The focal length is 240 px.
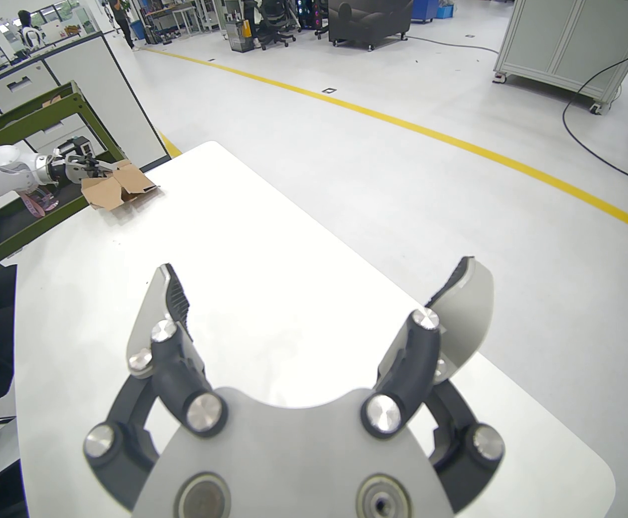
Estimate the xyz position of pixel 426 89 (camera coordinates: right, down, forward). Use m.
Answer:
(1.083, -1.640, 2.133)

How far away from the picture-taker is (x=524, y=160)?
1.44m

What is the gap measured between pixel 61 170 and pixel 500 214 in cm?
175.9

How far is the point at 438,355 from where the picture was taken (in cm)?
7.3

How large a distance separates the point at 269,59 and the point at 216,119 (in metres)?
1.72

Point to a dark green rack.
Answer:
(44, 120)

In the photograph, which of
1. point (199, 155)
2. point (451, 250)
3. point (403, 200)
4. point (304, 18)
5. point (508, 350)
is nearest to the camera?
point (199, 155)

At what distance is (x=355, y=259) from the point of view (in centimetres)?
40.9

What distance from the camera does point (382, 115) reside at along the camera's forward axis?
6.257ft

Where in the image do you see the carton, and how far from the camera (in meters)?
(116,186), 0.530 meters

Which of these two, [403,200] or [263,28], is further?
[263,28]

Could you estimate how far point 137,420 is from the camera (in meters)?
0.07

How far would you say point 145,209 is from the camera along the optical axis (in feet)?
1.75

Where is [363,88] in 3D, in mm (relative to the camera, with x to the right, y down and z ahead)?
(500, -1735, 2257)

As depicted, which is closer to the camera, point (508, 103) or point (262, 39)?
point (508, 103)

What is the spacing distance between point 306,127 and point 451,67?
78.54 inches

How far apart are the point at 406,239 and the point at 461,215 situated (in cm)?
34.8

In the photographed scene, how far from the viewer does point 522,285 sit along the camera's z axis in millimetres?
978

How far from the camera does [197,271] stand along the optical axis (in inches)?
16.92
